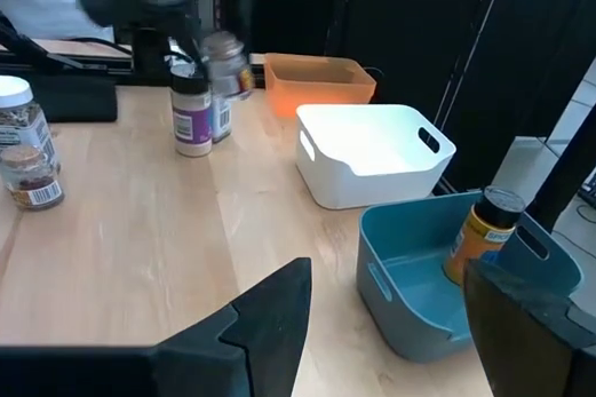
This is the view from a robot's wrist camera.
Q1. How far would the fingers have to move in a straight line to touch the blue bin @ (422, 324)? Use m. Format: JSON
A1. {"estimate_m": 0.194}

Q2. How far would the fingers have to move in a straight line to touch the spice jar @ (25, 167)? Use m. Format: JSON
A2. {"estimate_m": 0.403}

